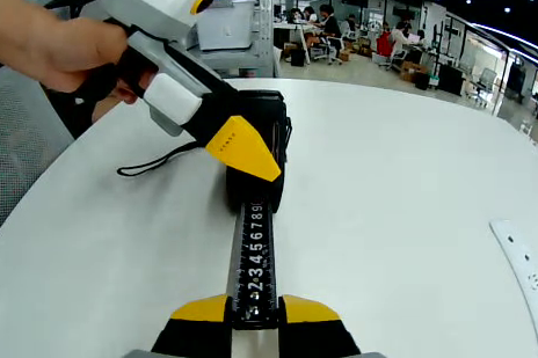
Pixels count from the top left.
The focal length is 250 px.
If this scene were split into depth-ordered layers for compositing, would the layer for the black strap @ (188,146) sit above the layer for the black tape measure @ (255,293)? Format: JSON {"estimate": "no"}
Were the photo printed and hung upside down on a wall, which of the black tape measure @ (255,293) or the black strap @ (188,146) would be seen nearer the ceiling? Format: JSON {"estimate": "the black tape measure"}
A robot reported the black strap @ (188,146) as the less distant object compared with the black tape measure @ (255,293). Was that report accurate? Format: JSON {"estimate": "no"}
